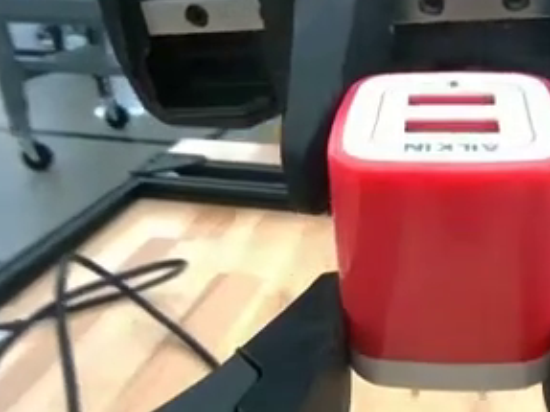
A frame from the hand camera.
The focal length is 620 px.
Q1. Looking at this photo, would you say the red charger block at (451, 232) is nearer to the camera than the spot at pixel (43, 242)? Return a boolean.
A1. true

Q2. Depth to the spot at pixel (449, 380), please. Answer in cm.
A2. The camera is 8.8 cm from the spot at pixel (449, 380).

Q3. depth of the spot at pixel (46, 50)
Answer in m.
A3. The depth is 2.952 m.

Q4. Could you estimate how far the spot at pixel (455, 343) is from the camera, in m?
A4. The depth is 0.084 m.

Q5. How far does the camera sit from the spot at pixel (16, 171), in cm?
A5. Roughly 273.3 cm.

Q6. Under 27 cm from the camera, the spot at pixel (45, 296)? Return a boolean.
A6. false

